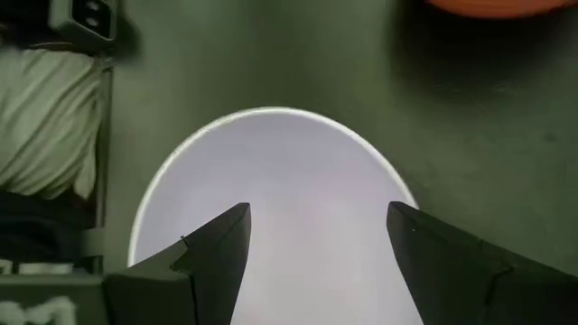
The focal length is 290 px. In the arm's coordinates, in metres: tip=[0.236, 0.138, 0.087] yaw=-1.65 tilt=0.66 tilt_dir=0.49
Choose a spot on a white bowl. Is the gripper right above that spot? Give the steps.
White bowl: pixel (318, 292)
Spot straight below the gripper: (355, 215)
Gap right in the picture ≈ -0.027 m
Gap up in the picture ≈ -0.049 m
Picture right, in the arm's axes = (cos(yaw), sin(yaw)) = (cos(-1.65), sin(-1.65)) = (-0.079, -0.997)
Picture up, in the arm's axes = (-sin(yaw), cos(yaw)) = (0.997, -0.079)
Move = gap right * picture right + gap up * picture up = -0.027 * (-0.079, -0.997) + (-0.049) * (0.997, -0.079) = (-0.047, 0.031) m
Goal = tip + move = (0.236, 0.138) + (-0.047, 0.031) = (0.189, 0.169) m
Length of the move = sqrt((-0.047)^2 + 0.031^2) = 0.056 m
Lined up (within 0.02 m)? 0.056 >= 0.02, so no
